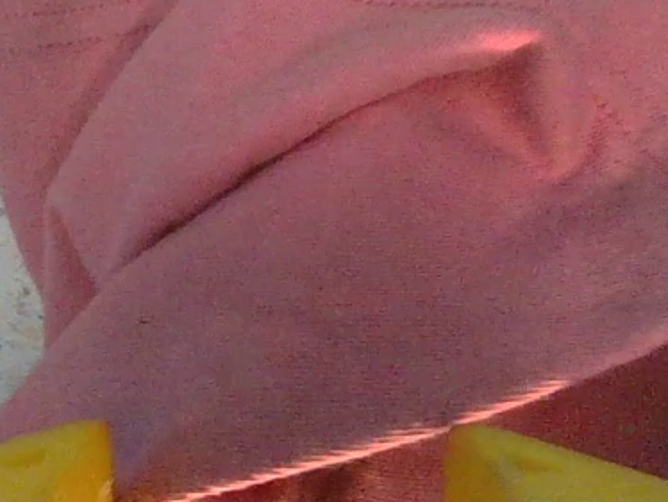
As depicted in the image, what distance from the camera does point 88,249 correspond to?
0.404 ft

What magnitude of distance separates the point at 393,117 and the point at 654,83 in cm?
4.3

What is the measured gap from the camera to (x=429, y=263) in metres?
0.111

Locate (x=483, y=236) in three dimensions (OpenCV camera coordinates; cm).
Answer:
(2.3, -0.2, 11.3)

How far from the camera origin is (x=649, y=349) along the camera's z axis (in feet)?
0.346

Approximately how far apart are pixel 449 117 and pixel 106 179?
0.061 m

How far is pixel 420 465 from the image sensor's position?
11.9 cm

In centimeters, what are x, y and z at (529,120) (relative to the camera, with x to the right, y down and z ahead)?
(3.1, -2.1, 11.5)

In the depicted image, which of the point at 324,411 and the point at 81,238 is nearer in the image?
the point at 324,411

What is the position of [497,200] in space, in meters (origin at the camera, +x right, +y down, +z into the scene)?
(0.026, -0.008, 0.115)

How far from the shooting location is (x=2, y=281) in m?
0.151

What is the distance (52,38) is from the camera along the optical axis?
0.134 meters

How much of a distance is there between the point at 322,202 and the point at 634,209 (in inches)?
1.94

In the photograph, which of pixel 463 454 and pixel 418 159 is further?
pixel 418 159

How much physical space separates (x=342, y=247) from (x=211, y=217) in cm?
2.2

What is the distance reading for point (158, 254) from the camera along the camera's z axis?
11.3 centimetres

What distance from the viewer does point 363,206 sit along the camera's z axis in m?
0.113

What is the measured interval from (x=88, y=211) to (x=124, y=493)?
2.02 inches

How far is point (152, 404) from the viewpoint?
103 mm

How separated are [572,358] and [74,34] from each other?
109 mm
